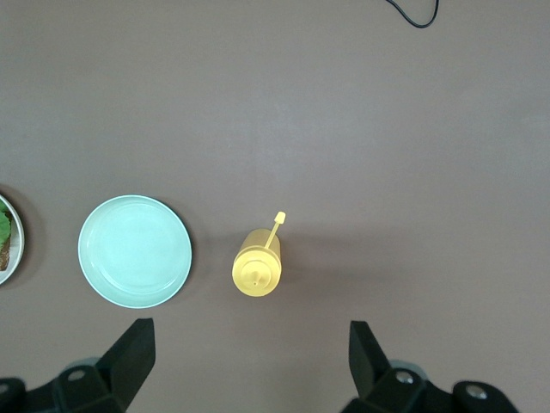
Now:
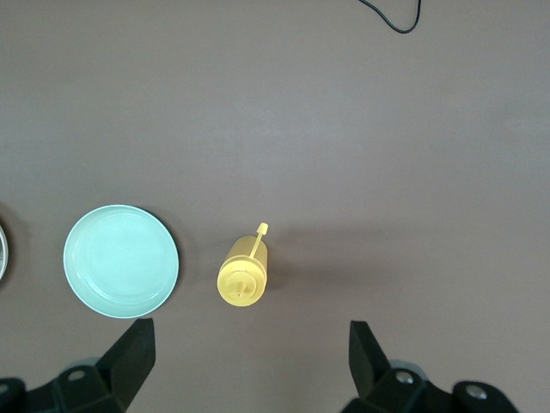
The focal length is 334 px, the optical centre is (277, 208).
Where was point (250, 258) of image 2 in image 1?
[265, 248]
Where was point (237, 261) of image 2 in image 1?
[252, 251]
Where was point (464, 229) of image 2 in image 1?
[478, 226]
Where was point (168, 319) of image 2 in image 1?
[181, 311]
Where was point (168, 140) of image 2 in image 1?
[183, 132]
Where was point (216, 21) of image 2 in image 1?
[234, 14]
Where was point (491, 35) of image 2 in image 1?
[510, 30]
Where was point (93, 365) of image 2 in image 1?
on the gripper
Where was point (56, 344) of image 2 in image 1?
[69, 332]
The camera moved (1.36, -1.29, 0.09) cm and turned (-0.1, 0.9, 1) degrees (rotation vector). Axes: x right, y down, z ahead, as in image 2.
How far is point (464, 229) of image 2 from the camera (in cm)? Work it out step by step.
Match in image 1: (478, 226)
Lens distortion: small
Without the rotation = (478, 226) rotated by (0.1, -0.9, -1) degrees = (471, 222)
Disparity in x = 471 - 464 = 7 px, too small to triangulate
Depth by eye ≈ 57.7 cm
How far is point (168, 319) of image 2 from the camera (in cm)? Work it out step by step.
Match in image 1: (181, 311)
Lens distortion: small
Without the rotation = (181, 311) rotated by (0.1, -0.9, -1) degrees = (177, 313)
Disparity in x = 177 - 168 = 9 px, too small to triangulate
Depth by eye ≈ 59.9 cm
